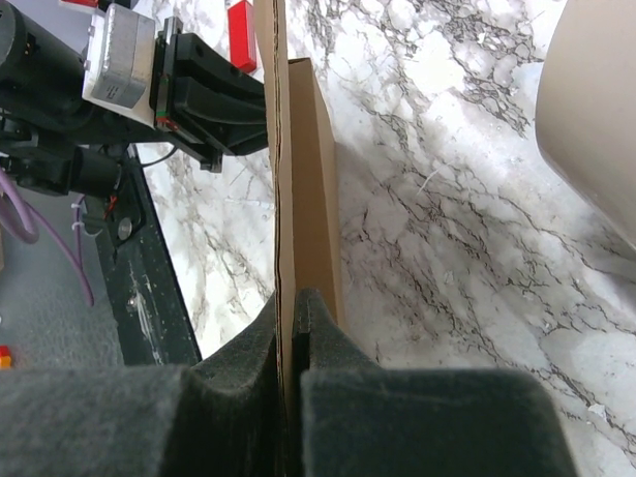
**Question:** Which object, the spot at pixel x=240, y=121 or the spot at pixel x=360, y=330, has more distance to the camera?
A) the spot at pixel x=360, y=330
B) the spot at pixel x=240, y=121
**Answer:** A) the spot at pixel x=360, y=330

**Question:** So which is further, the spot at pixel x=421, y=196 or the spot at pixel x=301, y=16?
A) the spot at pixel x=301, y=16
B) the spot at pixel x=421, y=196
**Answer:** A) the spot at pixel x=301, y=16

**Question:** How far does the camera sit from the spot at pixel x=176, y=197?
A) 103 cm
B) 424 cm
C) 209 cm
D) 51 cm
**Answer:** D) 51 cm

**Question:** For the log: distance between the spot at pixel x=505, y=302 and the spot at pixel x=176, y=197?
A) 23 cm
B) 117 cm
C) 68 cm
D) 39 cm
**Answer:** D) 39 cm

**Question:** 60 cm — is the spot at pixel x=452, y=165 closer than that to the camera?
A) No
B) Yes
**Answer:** B) Yes

